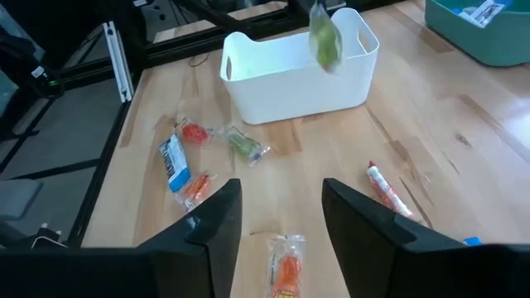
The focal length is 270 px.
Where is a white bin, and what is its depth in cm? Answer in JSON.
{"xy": [280, 87], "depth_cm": 32.7}
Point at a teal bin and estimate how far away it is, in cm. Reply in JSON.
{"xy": [495, 45], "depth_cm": 33.7}
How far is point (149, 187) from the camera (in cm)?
34.3
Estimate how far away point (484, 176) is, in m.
0.261
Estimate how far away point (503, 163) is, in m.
0.266
